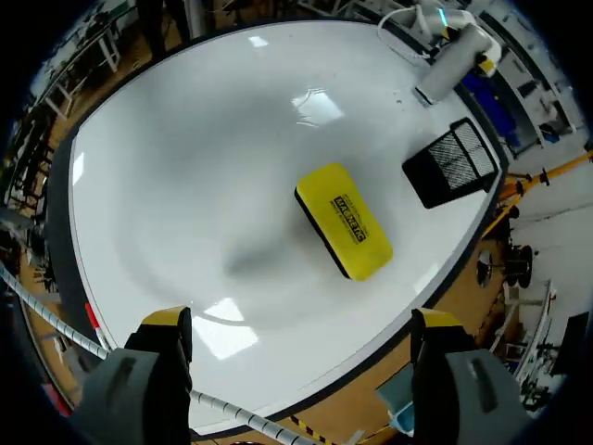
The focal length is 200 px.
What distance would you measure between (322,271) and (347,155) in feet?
0.438

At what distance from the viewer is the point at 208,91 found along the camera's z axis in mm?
201

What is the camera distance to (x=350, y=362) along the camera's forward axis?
17.5cm

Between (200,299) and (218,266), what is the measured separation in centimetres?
3.9

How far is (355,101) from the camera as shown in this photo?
231 millimetres

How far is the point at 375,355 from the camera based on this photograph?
0.598ft

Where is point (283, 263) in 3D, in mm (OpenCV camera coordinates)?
(-17, 35, 183)

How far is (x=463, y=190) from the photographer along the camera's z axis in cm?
16.0

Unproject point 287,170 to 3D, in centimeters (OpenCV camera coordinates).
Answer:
(-1.4, -5.9, 19.8)

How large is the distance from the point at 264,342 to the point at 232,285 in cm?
6.6

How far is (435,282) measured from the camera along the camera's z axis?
207 millimetres

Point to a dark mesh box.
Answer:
[449, 164]

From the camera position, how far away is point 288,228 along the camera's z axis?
18.9 cm

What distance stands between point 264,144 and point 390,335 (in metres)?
0.262

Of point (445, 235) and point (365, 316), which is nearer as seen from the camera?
point (365, 316)

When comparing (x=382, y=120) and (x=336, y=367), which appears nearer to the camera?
(x=336, y=367)

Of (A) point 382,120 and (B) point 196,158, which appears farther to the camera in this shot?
(A) point 382,120

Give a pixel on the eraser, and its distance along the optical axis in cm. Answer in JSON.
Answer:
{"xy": [343, 220], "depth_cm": 17.2}

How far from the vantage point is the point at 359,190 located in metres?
0.208
